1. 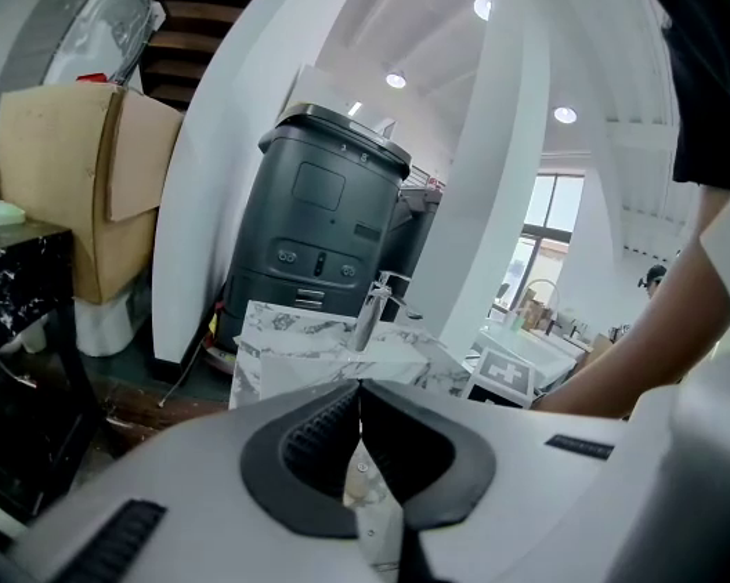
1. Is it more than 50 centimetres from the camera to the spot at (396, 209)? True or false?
true
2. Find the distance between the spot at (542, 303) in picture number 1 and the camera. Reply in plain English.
Approximately 412.0 centimetres.
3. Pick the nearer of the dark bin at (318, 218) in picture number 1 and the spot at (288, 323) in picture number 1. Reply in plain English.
The spot at (288, 323) in picture number 1.
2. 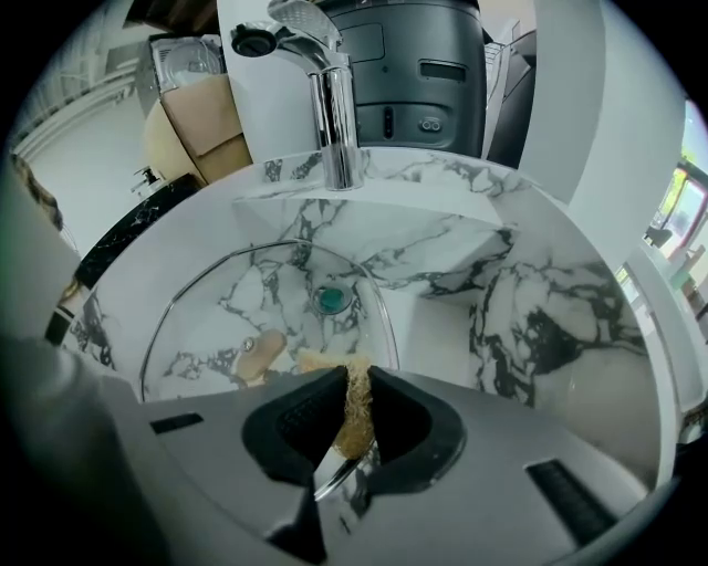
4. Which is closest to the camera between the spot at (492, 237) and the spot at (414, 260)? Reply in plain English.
The spot at (492, 237) sits closer.
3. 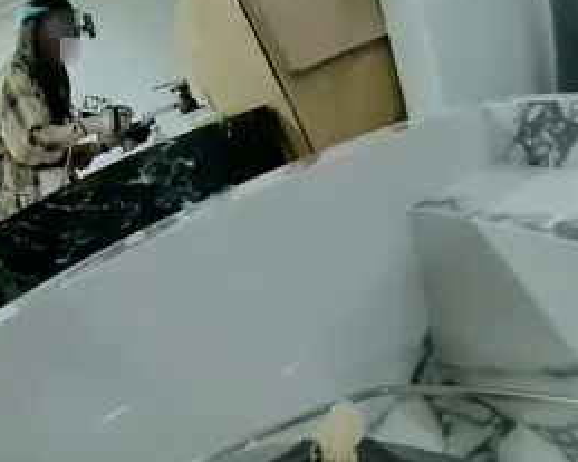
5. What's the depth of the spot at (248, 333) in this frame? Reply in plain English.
Roughly 14.5 centimetres from the viewpoint.
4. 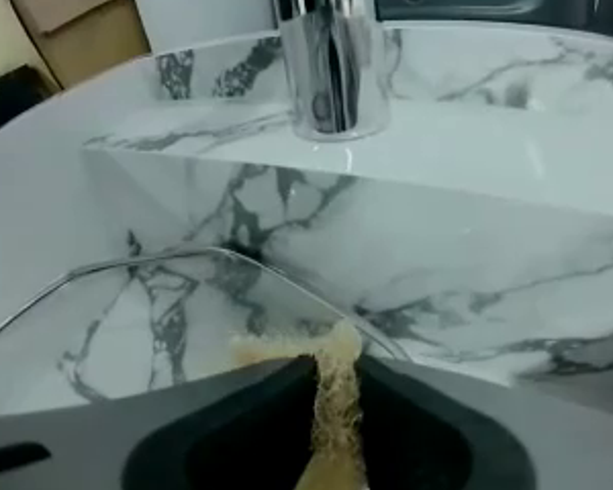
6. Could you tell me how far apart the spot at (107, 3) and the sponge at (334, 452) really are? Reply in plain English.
I'd say 71.4 centimetres.
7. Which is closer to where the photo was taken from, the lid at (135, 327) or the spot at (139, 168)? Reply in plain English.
The spot at (139, 168) is in front.
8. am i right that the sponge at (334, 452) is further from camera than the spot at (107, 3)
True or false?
false
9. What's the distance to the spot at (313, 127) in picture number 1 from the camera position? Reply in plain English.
The depth is 52.8 centimetres.
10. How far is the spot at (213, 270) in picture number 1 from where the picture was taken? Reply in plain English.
Depth: 83.5 centimetres.
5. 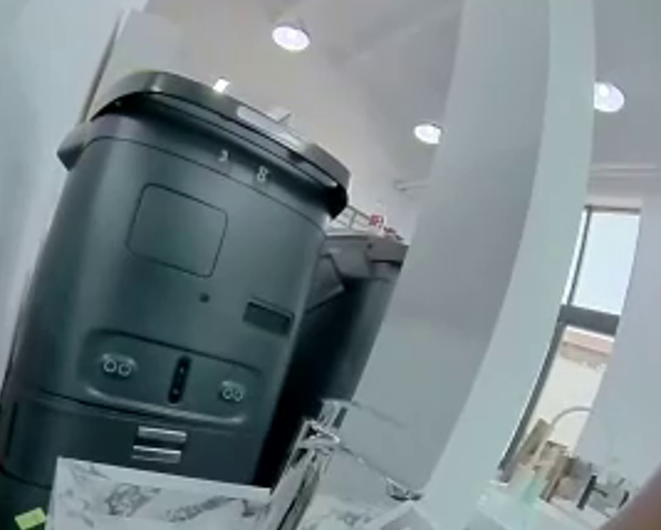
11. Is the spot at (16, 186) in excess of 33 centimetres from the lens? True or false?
true
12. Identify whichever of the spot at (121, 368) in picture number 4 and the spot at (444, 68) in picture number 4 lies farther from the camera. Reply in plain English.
I'd go with the spot at (121, 368) in picture number 4.
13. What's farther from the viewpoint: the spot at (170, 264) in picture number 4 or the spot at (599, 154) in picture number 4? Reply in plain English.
Farther: the spot at (170, 264) in picture number 4
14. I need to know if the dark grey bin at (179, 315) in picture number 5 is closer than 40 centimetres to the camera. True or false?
false
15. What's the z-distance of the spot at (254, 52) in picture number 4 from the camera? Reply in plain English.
Roughly 17.3 centimetres.
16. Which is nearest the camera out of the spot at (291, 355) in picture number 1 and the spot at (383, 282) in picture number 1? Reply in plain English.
The spot at (291, 355) in picture number 1, it seems.
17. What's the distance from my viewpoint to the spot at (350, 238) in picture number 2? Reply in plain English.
That's 20.0 centimetres.
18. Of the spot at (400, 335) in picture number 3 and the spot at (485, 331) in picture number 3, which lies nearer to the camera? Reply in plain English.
The spot at (485, 331) in picture number 3.
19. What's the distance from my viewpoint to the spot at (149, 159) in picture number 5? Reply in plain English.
The depth is 59.2 centimetres.
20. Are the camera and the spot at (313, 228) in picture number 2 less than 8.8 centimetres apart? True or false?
false
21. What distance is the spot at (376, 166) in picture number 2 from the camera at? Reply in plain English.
I'd estimate 19.1 centimetres.
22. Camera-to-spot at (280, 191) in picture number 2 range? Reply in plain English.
Depth: 21.1 centimetres.
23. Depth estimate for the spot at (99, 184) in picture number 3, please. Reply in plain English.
I'd estimate 50.4 centimetres.
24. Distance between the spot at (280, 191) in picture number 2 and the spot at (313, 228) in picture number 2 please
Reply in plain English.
Best guess: 8.0 centimetres.
